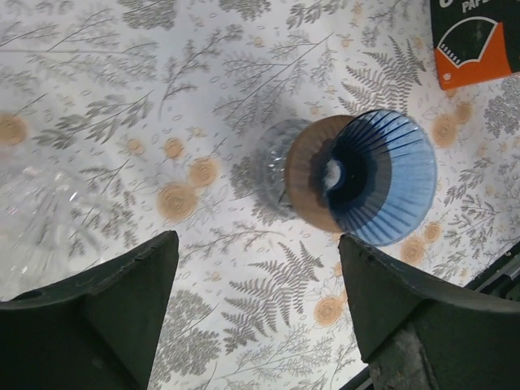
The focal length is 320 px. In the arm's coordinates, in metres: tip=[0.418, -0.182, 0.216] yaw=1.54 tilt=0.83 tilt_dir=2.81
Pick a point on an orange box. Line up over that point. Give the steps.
Orange box: pixel (475, 41)
Spot straight below the gripper: (199, 200)
Error right in the image ≈ 0.303 m
Error up in the image ≈ 0.185 m
Image right, in the arm's axes = (cos(yaw), sin(yaw)) = (cos(1.54), sin(1.54)) = (0.031, 1.000)
Image up, in the arm's axes = (-sin(yaw), cos(yaw)) = (-1.000, 0.031)
Move = error right × image right + error up × image up = 0.303 × (0.031, 1.000) + 0.185 × (-1.000, 0.031) = (-0.176, 0.309) m
New position = tip + move = (0.418, -0.182) + (-0.176, 0.309) = (0.242, 0.127) m
Distance to move = √((-0.176)² + 0.309²) = 0.356 m
Lined up to begin with (within 0.02 m)? 0.356 ≥ 0.02, so no
